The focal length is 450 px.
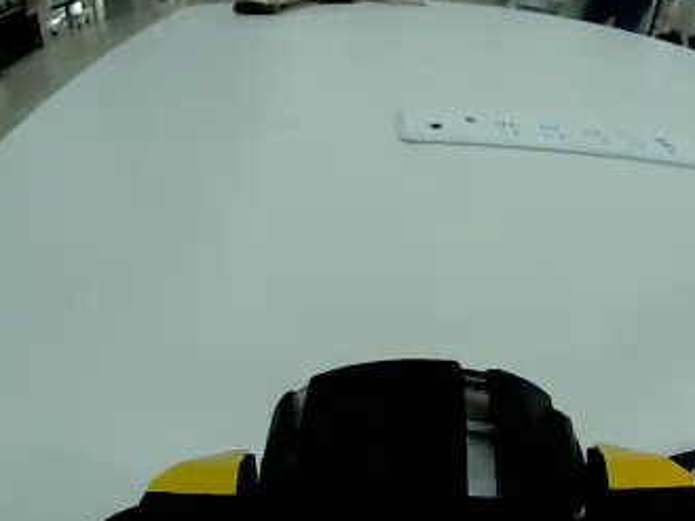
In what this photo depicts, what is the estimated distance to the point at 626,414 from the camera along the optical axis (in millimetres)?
163

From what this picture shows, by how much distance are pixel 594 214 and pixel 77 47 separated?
14.521 ft

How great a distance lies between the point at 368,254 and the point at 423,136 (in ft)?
0.47

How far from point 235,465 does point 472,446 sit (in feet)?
0.19

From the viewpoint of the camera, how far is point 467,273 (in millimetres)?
232

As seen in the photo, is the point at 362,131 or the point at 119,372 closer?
the point at 119,372

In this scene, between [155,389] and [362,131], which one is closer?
[155,389]

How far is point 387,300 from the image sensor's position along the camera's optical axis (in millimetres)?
221

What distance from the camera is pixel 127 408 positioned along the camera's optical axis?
179 millimetres

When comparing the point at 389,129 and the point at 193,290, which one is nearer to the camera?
the point at 193,290

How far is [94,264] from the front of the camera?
24.5 cm

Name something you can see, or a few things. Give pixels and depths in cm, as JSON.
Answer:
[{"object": "black tape measure case", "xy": [419, 473], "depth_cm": 7.4}]

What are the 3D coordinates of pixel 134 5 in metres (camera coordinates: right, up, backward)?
(-2.583, 2.767, -4.080)

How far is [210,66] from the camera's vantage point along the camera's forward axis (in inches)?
18.87

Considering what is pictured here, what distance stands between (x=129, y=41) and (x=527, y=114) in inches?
24.85

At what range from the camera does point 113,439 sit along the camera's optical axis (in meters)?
0.17

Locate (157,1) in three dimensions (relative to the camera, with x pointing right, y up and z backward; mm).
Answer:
(-2300, 2806, -4121)

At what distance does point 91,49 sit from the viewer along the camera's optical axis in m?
3.10
